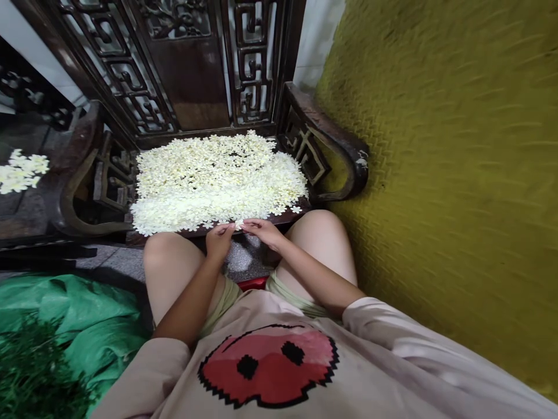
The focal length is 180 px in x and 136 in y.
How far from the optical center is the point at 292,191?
23.89 inches

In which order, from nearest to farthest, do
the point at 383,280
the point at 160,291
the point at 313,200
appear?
the point at 160,291, the point at 383,280, the point at 313,200

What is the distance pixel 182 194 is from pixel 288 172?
340mm

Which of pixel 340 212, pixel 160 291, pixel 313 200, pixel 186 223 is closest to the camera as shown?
pixel 160 291

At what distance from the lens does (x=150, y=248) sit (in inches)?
14.04

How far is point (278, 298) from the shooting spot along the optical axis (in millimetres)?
370

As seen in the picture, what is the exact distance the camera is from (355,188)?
1.387 ft

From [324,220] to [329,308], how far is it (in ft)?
0.769

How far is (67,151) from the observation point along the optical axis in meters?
0.338

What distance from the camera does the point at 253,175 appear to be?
1.968 feet

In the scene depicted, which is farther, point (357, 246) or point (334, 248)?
point (357, 246)

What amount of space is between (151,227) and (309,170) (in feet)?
1.747

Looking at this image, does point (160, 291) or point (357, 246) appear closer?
point (160, 291)

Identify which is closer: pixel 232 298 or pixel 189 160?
pixel 232 298

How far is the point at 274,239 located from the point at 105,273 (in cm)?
87.9

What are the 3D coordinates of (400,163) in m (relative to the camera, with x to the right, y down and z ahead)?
(0.199, -0.103, 0.352)

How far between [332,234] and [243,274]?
541mm

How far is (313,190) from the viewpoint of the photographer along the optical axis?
62.1 cm

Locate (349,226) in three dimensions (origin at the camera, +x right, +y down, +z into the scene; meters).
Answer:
(0.185, 0.059, 0.539)

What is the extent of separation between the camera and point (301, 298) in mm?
392

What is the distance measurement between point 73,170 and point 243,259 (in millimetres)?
707

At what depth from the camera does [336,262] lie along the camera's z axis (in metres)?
0.432

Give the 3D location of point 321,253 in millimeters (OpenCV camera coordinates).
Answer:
(93, 133, 442)
